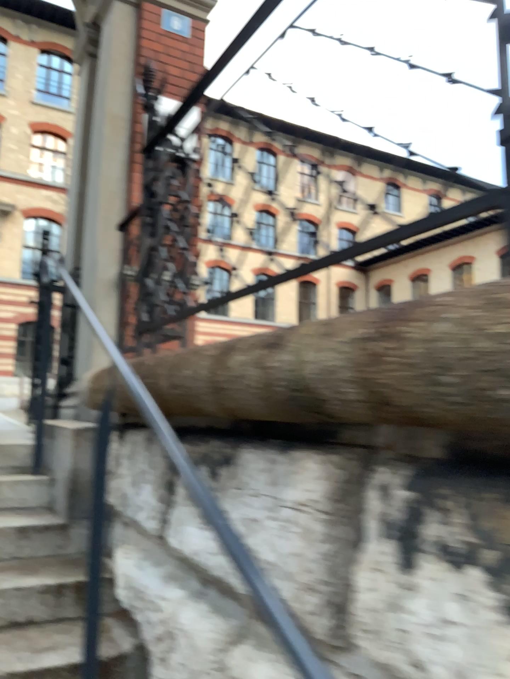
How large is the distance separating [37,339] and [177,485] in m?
1.63

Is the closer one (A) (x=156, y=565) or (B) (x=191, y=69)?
(A) (x=156, y=565)

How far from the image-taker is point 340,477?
1.06m

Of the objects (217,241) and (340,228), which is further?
(217,241)

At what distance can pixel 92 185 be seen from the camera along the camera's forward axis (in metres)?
4.11

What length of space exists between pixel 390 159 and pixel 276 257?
0.43m

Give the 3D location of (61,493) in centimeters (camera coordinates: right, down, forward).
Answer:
(-85, 71, 251)

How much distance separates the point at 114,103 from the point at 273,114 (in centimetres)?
288

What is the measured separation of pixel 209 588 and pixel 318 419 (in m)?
0.72

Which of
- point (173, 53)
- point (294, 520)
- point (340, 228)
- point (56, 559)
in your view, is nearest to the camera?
point (294, 520)

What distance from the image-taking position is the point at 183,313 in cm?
198

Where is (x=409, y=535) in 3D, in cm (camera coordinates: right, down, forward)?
(23, 31, 86)

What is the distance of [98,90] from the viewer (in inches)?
170

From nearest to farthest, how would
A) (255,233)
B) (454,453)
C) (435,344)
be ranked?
(435,344) → (454,453) → (255,233)

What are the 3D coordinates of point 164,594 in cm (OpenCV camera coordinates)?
(-26, 76, 165)

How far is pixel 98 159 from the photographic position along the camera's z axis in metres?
4.08

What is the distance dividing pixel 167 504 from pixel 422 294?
1.13 metres

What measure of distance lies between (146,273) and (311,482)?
1.57 meters

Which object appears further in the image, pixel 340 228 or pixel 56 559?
pixel 56 559

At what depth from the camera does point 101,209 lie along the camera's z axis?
3920 mm

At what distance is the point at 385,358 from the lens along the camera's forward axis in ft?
2.58

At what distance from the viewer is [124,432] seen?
2189 mm

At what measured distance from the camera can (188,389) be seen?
4.54ft
